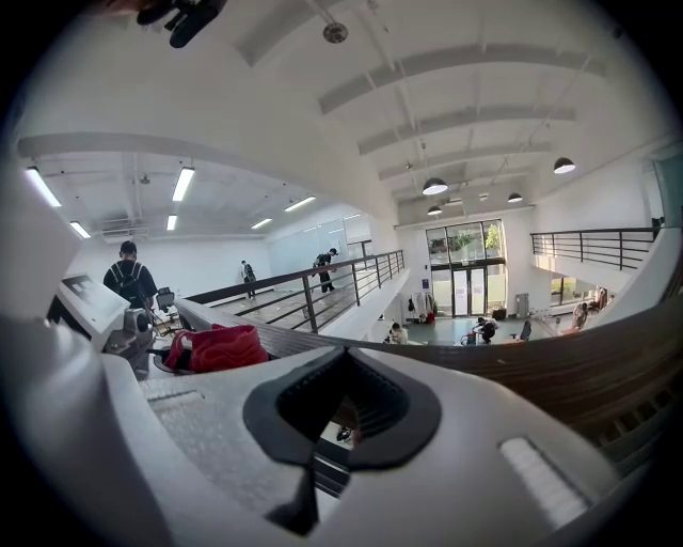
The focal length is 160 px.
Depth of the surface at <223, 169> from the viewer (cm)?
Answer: 281.7 centimetres.
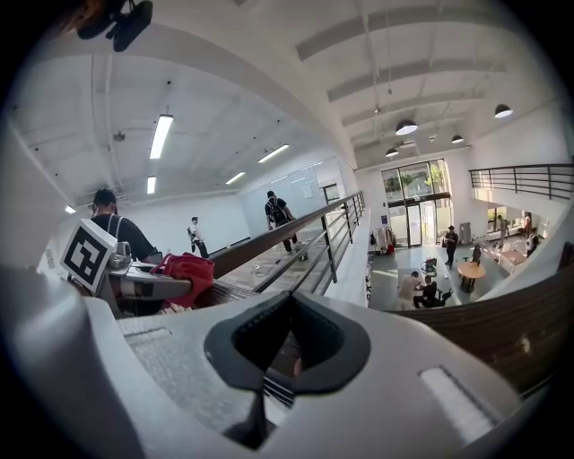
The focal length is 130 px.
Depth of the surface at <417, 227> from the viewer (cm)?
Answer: 546.5 centimetres.
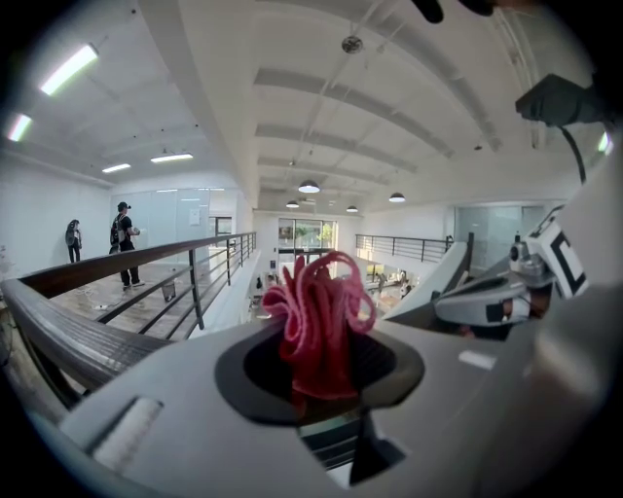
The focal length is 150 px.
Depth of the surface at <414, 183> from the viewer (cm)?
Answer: 473.6 centimetres.
